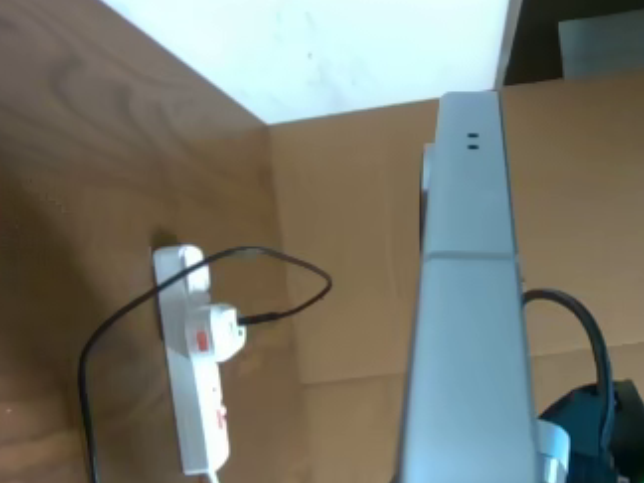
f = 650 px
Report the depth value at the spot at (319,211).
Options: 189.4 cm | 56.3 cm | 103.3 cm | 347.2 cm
103.3 cm
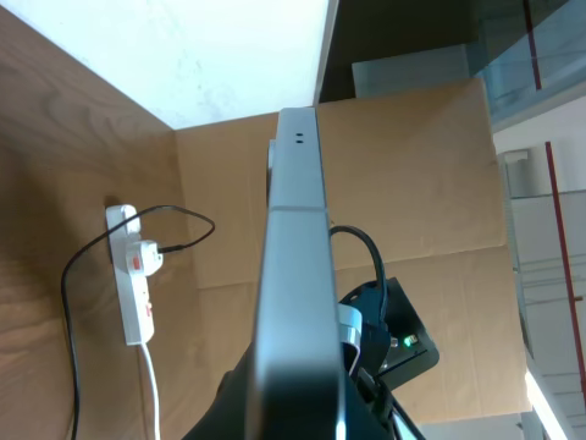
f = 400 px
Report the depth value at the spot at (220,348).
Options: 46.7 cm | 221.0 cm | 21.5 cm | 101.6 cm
101.6 cm
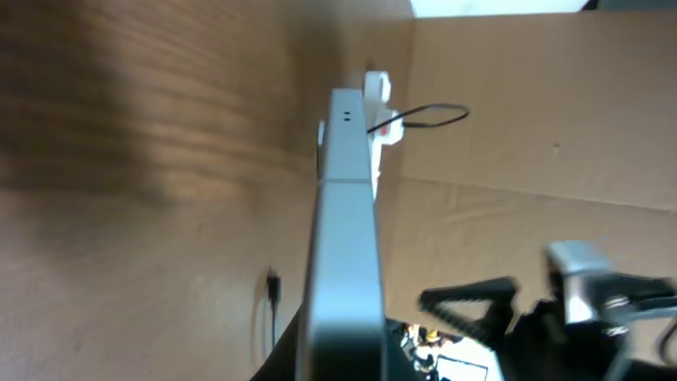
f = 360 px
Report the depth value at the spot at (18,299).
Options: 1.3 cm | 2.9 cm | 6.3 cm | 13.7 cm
13.7 cm
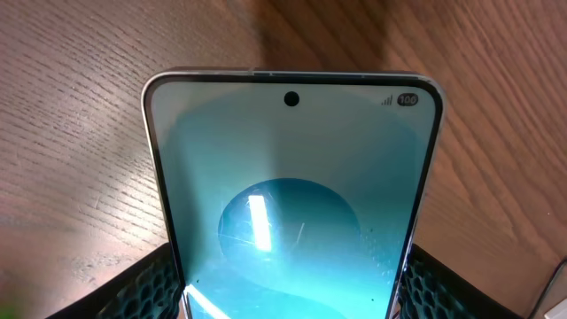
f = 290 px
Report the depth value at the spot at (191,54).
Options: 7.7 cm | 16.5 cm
16.5 cm
